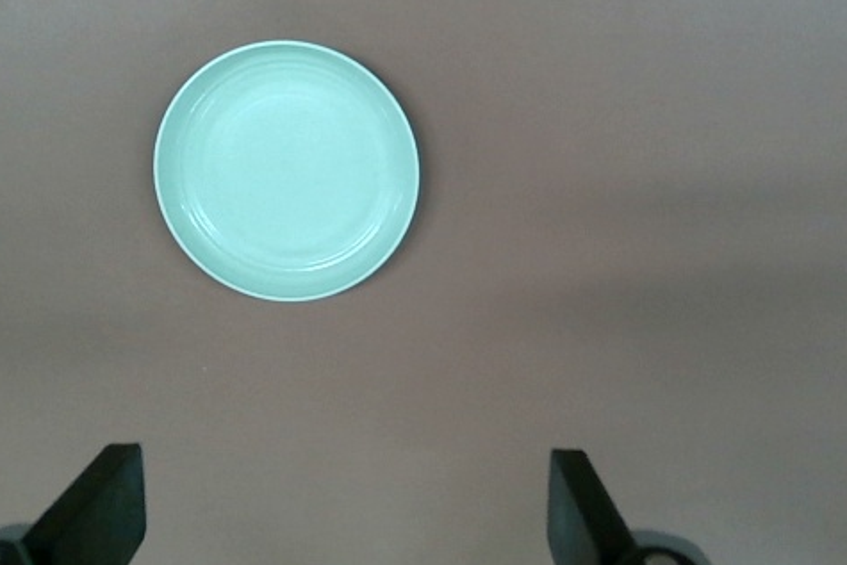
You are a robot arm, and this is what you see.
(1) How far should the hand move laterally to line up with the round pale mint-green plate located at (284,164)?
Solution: I'd say 7.4 centimeters left.
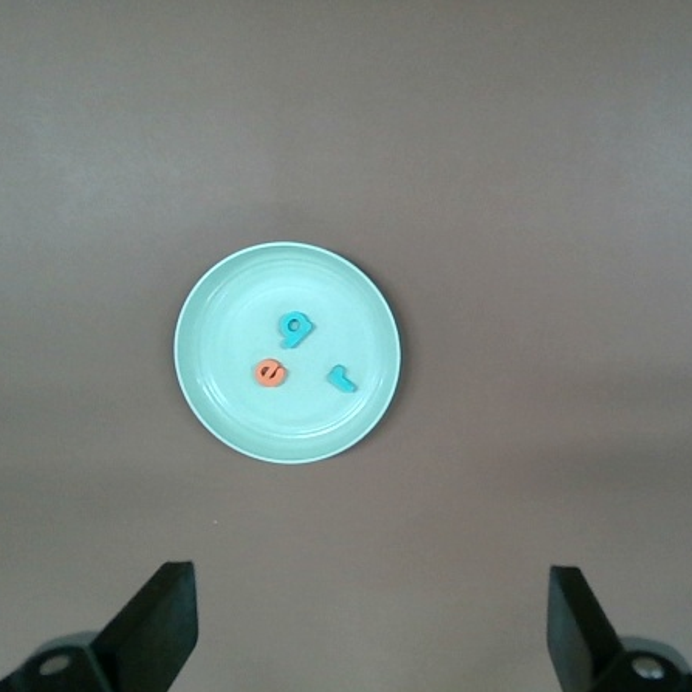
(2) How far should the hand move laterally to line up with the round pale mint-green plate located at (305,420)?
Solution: I'd say 8.9 centimeters left.
